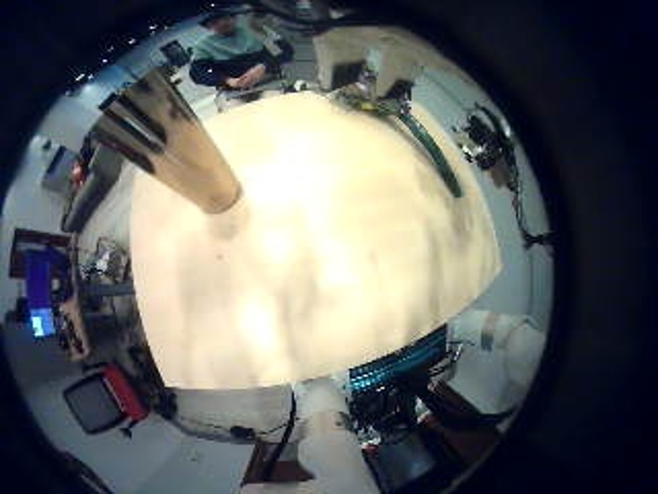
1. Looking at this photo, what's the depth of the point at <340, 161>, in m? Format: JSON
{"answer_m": 0.275}
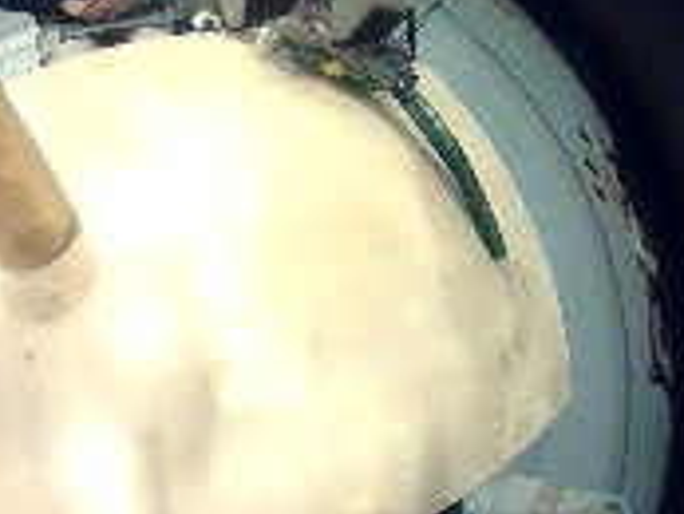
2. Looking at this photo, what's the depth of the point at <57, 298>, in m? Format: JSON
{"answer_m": 0.191}
